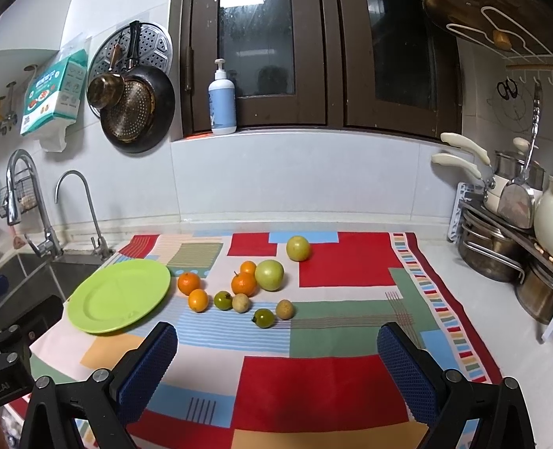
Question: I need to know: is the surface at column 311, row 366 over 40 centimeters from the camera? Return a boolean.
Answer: False

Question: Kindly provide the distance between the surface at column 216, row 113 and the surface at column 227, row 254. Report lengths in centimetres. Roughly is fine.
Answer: 32 centimeters.

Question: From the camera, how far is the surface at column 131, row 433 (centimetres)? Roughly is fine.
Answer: 15 centimeters.

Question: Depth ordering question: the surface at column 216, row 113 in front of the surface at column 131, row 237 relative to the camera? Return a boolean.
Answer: True

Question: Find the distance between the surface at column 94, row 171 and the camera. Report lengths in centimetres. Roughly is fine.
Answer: 55 centimeters.

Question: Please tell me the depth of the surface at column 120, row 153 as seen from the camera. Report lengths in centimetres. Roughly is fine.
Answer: 53 centimeters.

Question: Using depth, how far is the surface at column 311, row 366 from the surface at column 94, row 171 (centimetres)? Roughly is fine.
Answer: 73 centimeters.

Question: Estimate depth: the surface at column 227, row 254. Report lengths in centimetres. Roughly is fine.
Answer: 51 centimeters.

